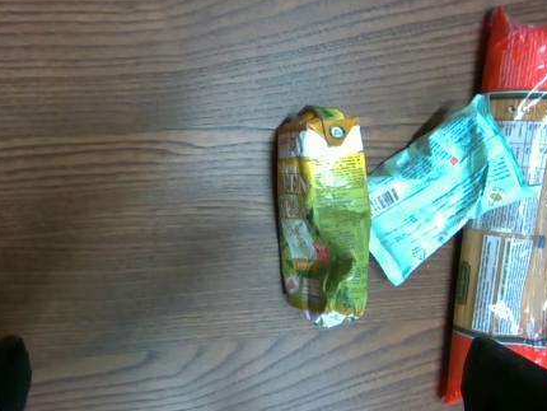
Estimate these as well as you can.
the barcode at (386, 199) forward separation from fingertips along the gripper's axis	198 millimeters
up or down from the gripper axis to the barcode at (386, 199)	down
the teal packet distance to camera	296 millimeters
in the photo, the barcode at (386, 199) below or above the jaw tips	above
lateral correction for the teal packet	right: 152 millimeters
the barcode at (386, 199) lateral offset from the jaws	right: 104 millimeters
